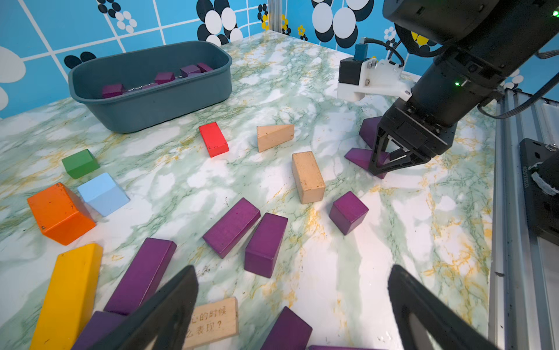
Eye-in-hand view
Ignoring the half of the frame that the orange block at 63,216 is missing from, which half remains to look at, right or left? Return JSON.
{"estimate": "left"}

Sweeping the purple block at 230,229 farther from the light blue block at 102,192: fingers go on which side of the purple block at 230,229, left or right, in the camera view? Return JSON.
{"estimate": "left"}

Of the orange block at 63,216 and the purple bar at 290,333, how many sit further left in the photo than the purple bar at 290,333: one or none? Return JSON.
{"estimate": "one"}

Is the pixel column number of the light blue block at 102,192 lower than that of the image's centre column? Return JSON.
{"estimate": "yes"}

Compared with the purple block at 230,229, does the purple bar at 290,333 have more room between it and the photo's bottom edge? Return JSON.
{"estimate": "no"}

